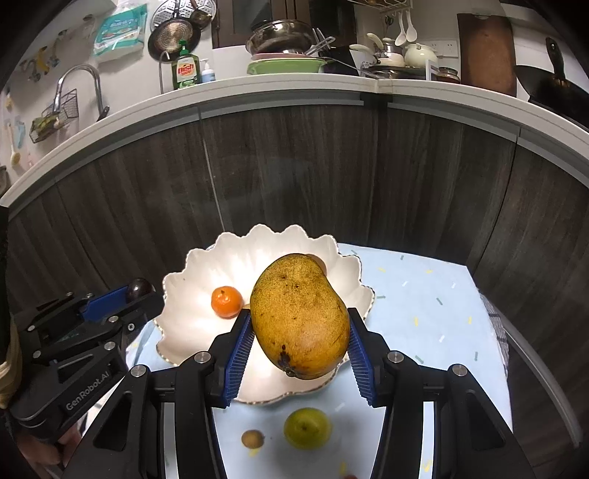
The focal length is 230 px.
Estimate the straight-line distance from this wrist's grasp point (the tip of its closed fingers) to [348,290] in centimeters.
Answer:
18.8

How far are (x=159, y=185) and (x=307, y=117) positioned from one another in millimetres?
364

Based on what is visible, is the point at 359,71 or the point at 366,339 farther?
the point at 359,71

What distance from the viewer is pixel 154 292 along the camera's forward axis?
0.14 m

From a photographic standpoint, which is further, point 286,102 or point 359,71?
point 359,71

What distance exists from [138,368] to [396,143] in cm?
60.9

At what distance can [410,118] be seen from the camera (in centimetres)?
40.6

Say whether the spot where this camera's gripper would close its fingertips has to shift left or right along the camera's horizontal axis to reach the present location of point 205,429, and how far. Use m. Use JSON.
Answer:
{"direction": "left", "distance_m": 0.027}

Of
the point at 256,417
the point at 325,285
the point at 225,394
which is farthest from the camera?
the point at 256,417

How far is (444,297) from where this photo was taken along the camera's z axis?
12.37 inches

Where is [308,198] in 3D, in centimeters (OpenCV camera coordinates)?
(2.8, -14.4, 57.9)

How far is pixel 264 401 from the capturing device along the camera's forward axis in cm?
16.6

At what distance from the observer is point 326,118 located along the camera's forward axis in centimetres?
46.7

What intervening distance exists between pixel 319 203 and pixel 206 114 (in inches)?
14.39

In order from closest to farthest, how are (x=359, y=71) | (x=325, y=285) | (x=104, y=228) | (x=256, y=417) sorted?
1. (x=325, y=285)
2. (x=256, y=417)
3. (x=104, y=228)
4. (x=359, y=71)

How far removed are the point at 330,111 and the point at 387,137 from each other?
6.59 inches

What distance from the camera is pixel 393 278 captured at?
361mm

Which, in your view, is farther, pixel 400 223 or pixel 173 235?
pixel 400 223

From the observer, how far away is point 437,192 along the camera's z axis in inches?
16.45

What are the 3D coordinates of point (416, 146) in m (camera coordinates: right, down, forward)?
(0.272, -0.245, 0.425)

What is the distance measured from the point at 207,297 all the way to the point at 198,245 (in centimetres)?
24.5

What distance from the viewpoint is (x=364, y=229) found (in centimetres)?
72.4

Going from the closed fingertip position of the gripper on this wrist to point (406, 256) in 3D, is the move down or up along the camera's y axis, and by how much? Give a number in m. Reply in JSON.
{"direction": "up", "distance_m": 0.033}

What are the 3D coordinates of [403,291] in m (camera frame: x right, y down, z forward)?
(0.173, 0.060, 0.338)

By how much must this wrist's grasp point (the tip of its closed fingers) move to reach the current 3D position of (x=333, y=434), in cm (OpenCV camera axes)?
(3.8, 15.8, 5.7)

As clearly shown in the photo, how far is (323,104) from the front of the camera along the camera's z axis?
1.448 feet

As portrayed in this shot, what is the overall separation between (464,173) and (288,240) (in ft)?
1.21
